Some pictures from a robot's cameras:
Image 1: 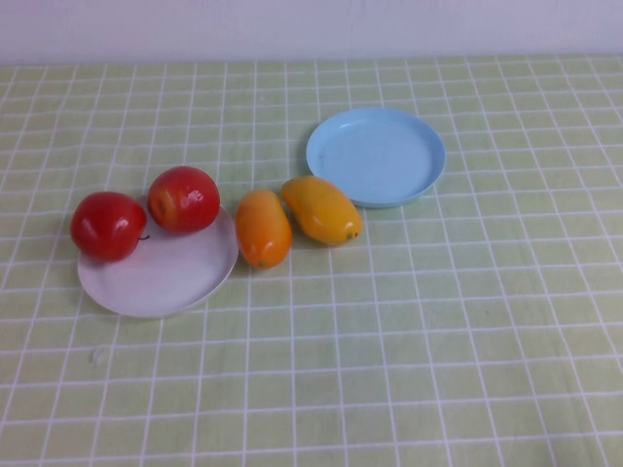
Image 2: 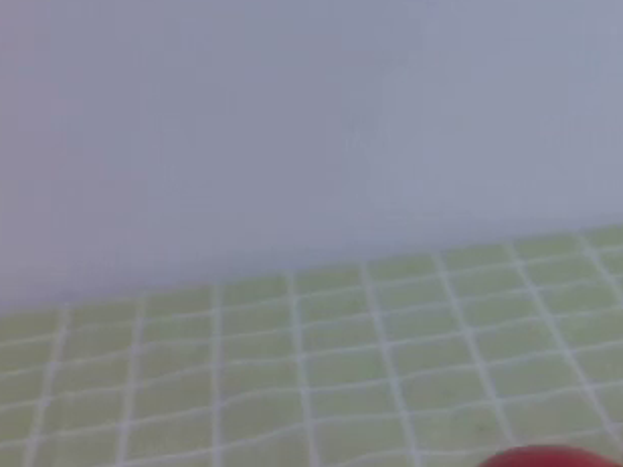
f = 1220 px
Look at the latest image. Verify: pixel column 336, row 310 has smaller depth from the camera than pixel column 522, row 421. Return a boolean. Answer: false
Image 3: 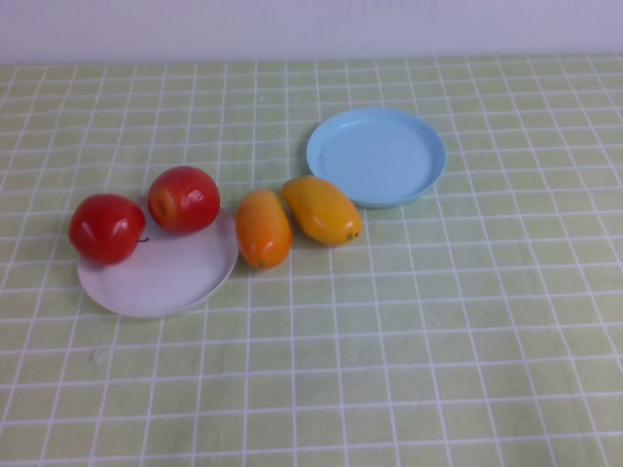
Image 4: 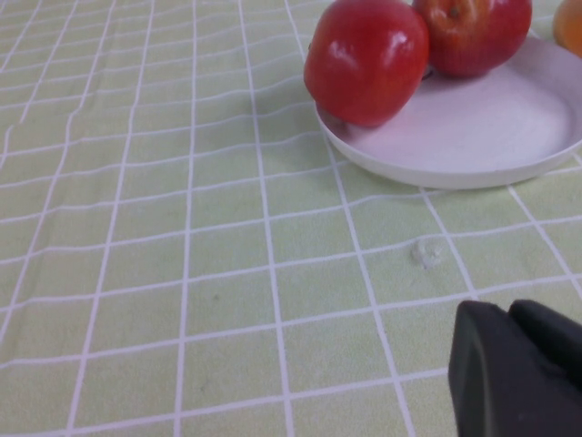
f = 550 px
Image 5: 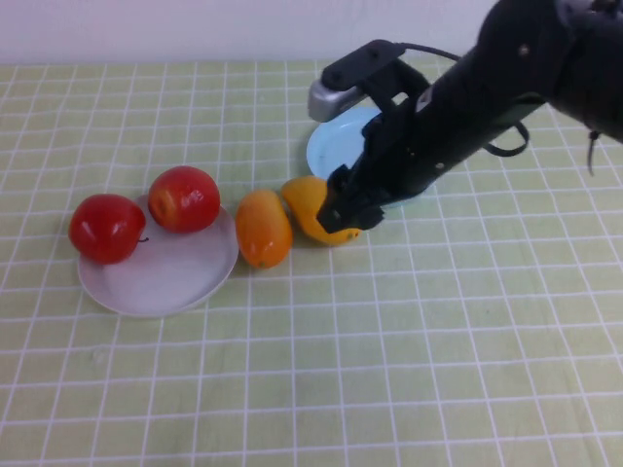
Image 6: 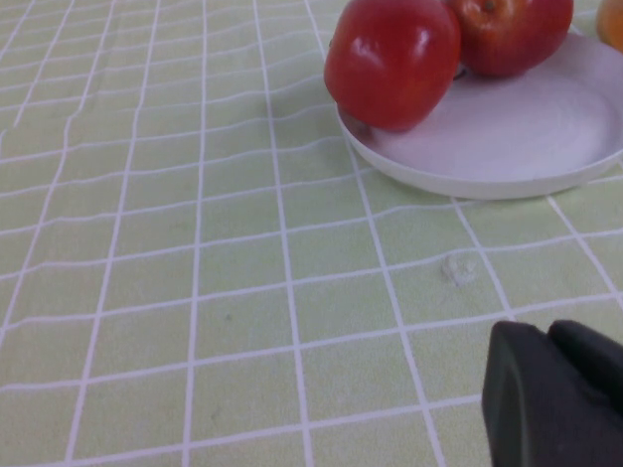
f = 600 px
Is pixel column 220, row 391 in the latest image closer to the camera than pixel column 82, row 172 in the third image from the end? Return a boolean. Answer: true
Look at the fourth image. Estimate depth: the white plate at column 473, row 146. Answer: around 359 millimetres
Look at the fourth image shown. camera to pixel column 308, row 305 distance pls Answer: around 282 millimetres
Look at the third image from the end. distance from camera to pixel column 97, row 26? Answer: around 611 millimetres
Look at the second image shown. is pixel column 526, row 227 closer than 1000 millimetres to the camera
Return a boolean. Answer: true
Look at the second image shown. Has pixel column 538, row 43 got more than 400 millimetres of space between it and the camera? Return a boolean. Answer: true
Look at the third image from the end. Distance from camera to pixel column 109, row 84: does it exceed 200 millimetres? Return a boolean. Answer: true
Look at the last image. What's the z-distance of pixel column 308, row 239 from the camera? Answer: around 328 millimetres
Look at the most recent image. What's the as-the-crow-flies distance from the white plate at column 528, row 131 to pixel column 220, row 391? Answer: around 244 millimetres
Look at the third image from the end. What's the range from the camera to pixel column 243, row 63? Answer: around 497 millimetres
